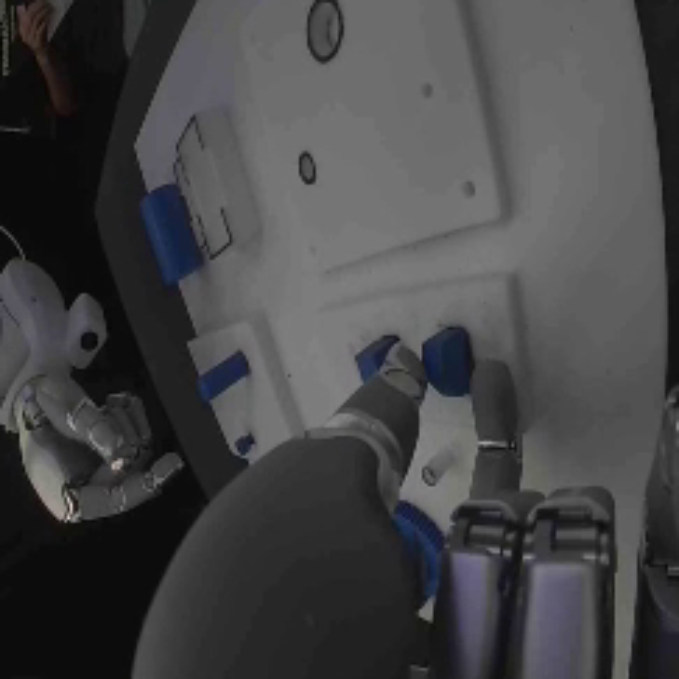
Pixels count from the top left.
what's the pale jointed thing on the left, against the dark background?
It's another robot hand, with its fingers curled.
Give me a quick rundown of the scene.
A robot hand is reaching over a pale work surface holding several flat white boards and a number of blue parts. Another robot hand is visible at the left against a dark background. Part of a person shows in the top left corner.
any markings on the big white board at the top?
Dark-outlined rings and small grey dots
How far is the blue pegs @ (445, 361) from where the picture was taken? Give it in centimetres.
13.7
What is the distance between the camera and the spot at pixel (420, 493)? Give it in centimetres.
21.2
